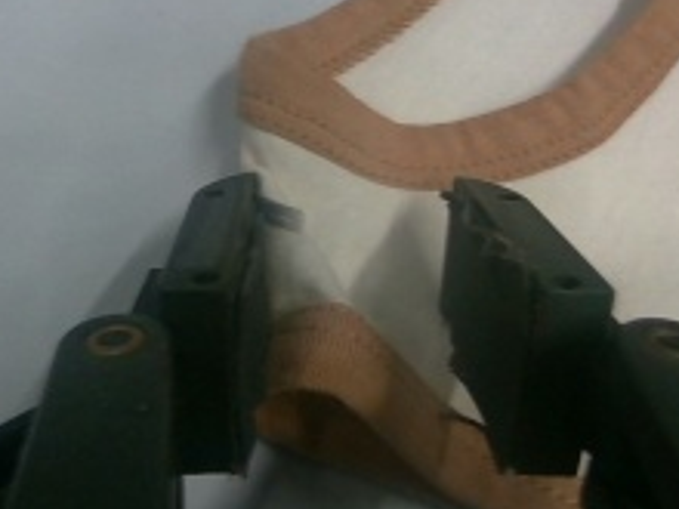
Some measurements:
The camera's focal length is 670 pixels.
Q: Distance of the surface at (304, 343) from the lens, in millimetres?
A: 89
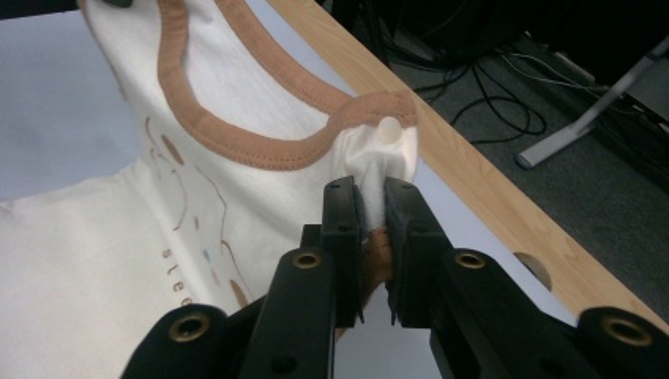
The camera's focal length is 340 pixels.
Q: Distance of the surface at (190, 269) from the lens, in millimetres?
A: 264
